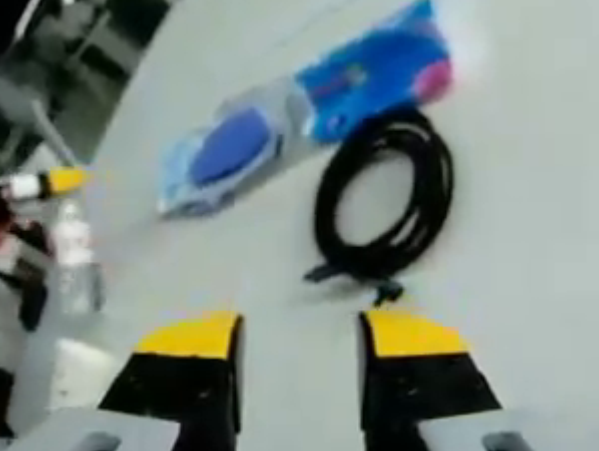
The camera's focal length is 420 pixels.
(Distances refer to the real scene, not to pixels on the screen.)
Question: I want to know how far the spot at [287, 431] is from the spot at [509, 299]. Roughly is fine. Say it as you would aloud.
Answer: one hundred forty-six millimetres

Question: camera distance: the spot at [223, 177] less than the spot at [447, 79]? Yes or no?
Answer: no

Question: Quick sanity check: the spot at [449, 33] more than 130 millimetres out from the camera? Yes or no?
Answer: yes

